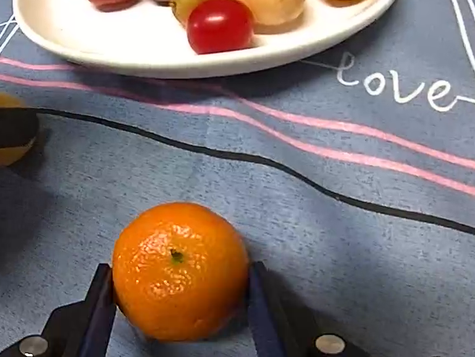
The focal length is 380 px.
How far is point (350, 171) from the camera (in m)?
0.148
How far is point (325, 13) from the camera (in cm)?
18.8
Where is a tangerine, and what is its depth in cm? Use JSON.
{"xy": [181, 271], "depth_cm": 10.4}
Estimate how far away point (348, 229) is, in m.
0.136
